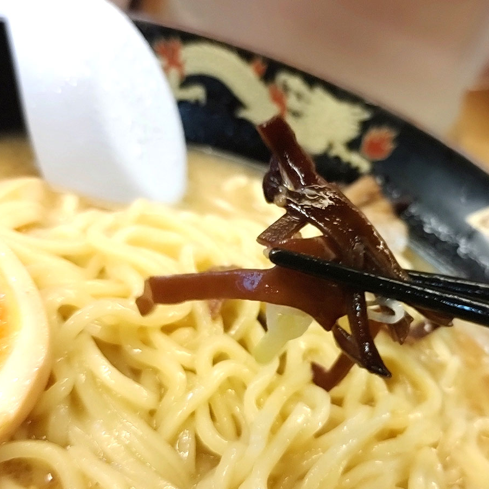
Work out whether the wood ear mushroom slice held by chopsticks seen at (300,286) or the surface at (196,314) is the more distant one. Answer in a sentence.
Seen from the camera, of the wood ear mushroom slice held by chopsticks seen at (300,286) and the surface at (196,314) the further one is the surface at (196,314).
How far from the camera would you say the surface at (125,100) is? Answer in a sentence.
The estimated depth of the surface at (125,100) from the camera is 22.4 centimetres.
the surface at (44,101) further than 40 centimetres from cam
No.
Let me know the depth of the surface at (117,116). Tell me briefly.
The depth of the surface at (117,116) is 22.1 centimetres.
